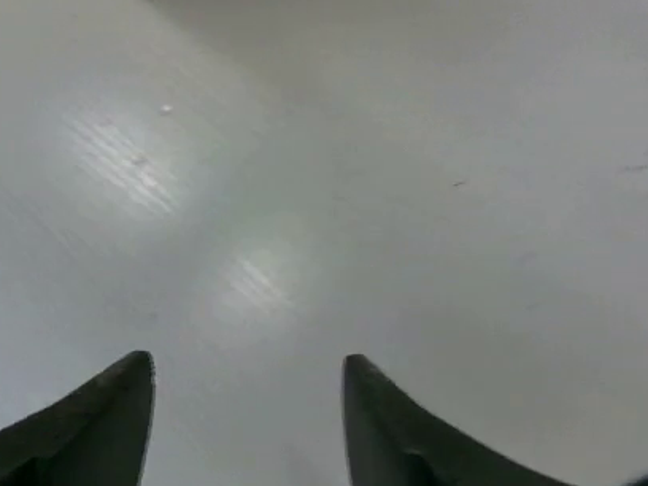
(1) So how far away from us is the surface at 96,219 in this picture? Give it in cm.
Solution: 31.0cm.
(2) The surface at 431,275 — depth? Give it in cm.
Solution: 29.7cm.
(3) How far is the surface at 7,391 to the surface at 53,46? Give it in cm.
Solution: 18.6cm.
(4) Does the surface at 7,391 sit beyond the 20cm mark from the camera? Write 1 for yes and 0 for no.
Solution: 1
